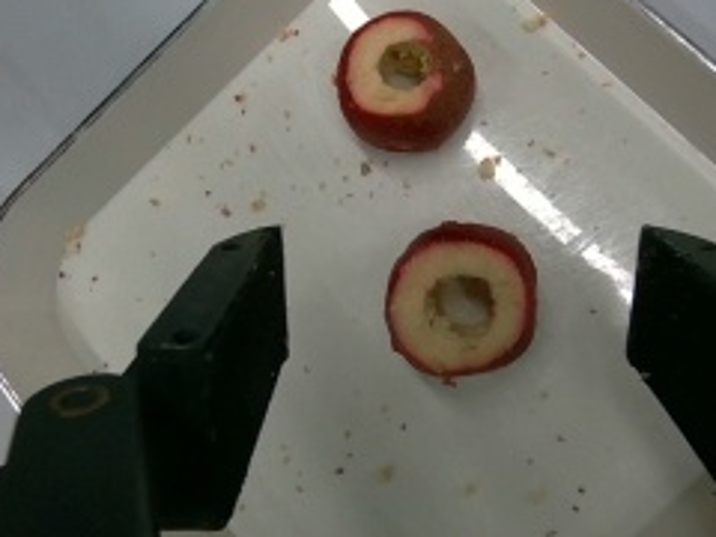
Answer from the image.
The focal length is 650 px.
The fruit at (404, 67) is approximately 3 cm in width.
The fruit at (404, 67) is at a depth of 13 cm.
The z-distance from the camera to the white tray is 13 cm.
